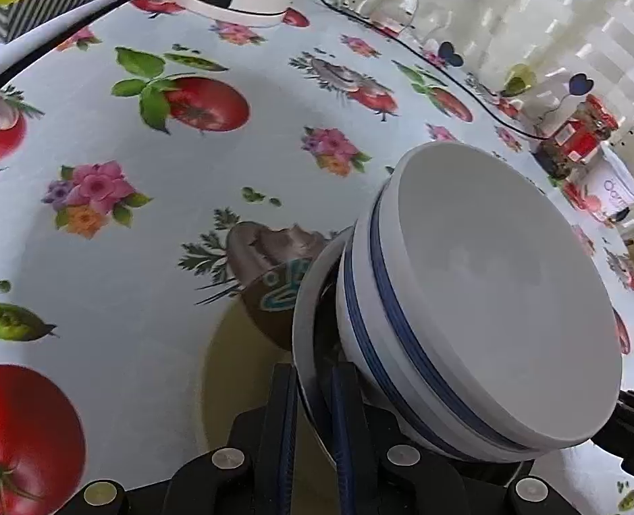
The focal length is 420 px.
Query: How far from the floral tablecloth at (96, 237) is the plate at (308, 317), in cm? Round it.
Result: 13 centimetres
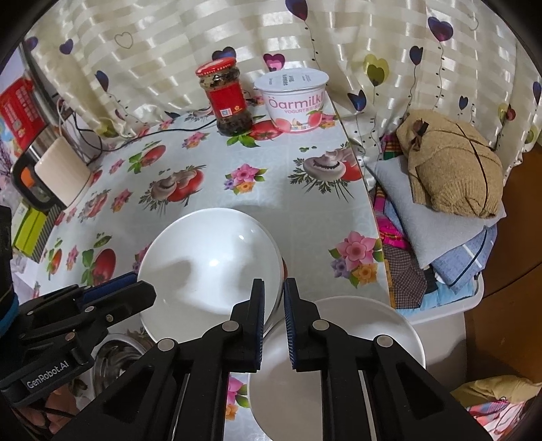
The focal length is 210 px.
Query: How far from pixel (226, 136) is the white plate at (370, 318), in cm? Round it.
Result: 35 centimetres
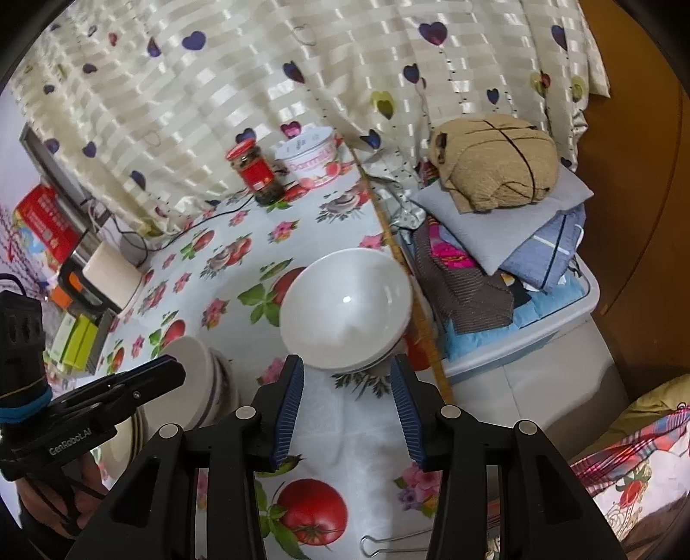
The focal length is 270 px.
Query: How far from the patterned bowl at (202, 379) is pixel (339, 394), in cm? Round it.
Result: 13 centimetres
